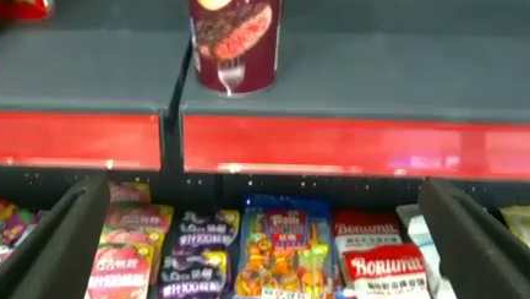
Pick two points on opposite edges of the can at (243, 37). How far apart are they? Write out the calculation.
Actual span ≈ 6.2 cm
Edges: (192, 37), (278, 37)
Span in pixels = 278 − 192 = 86 px
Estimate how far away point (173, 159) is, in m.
0.309
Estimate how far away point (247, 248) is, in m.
0.660
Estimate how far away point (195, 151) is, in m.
0.297
